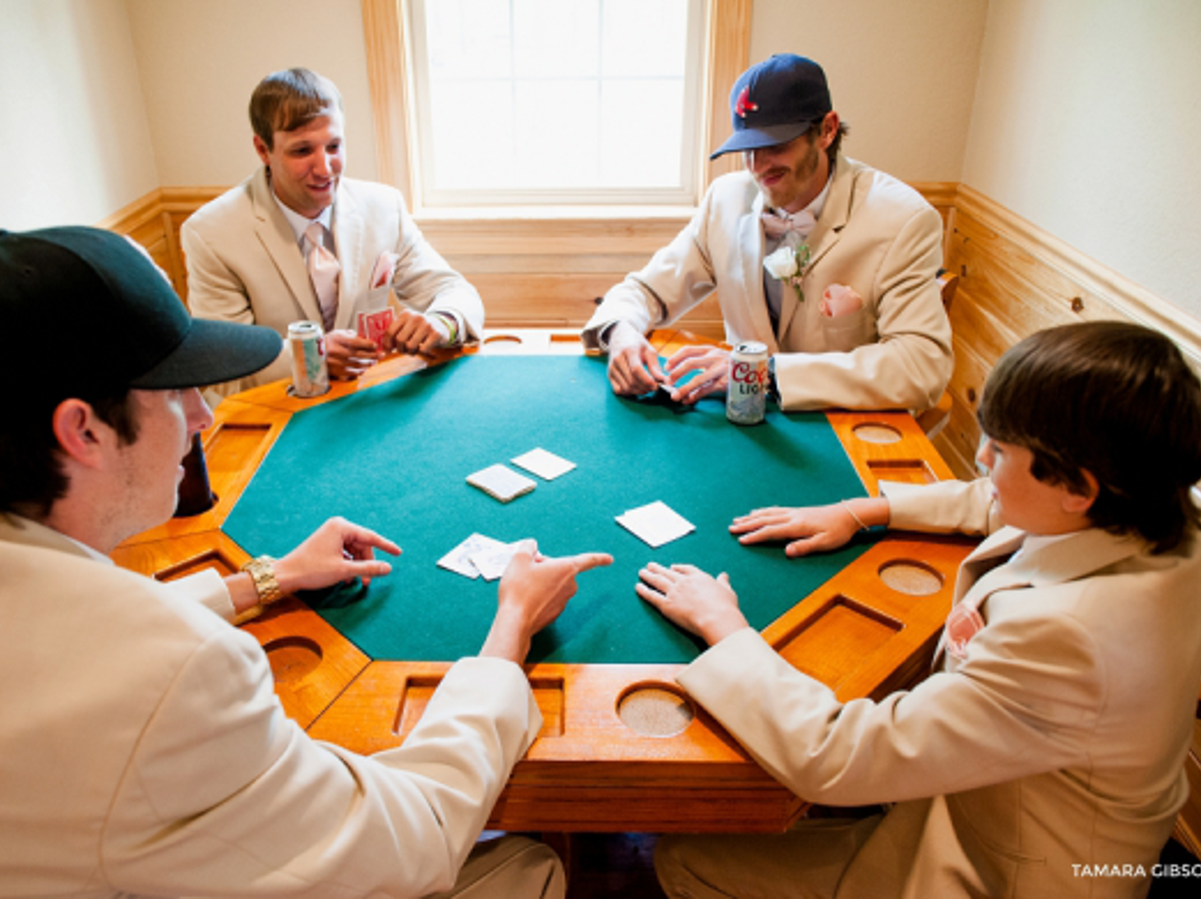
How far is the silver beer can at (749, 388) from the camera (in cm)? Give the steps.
Edge pixels: (752, 341), (744, 425)
Actual size ≈ 18.6 cm
Size in the image = √((752 - 744)² + (425 - 341)²) = 84 px
Focal length ≈ 850 px
Depth = focal length · actual size / size in the image = 850 · 18.6 / 84 = 188.2 cm
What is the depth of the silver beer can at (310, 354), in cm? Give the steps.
Edge pixels: (304, 320), (312, 397)
Actual size ≈ 18.5 cm
Size in the image = √((312 - 304)² + (397 - 320)²) = 77 px
Depth = focal length · actual size / size in the image = 850 · 18.5 / 77 = 204.2 cm
